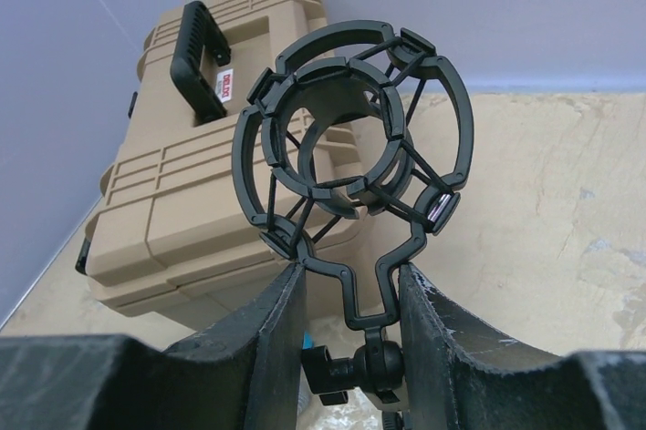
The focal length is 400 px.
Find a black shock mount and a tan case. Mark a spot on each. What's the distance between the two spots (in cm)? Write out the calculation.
Black shock mount: at (336, 86), depth ≈ 15.1 cm
Tan case: at (182, 263), depth ≈ 30.8 cm
Offset across the image ≈ 15.2 cm
Depth offset = 30.8 - 15.1 = 15.7 cm
Straight-line distance = √(offset across the image² + depth offset²) = √(15.2² + 15.7²) = 21.9 cm
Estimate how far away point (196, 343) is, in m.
0.074
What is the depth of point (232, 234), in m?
0.293
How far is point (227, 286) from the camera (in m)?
0.326
